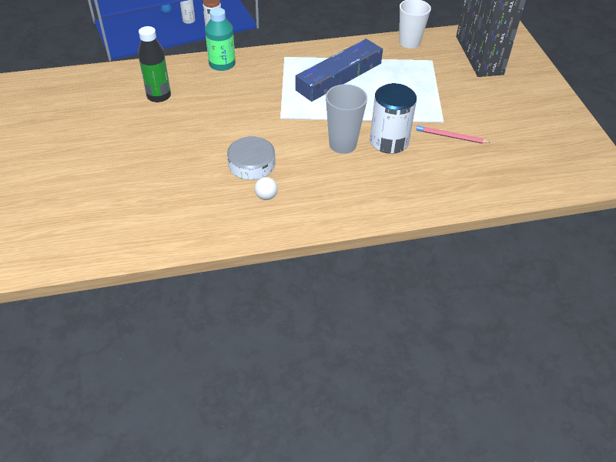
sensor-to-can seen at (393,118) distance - 1.2 meters
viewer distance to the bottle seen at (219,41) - 1.3 meters
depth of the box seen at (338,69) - 1.3 meters
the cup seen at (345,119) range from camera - 1.2 meters
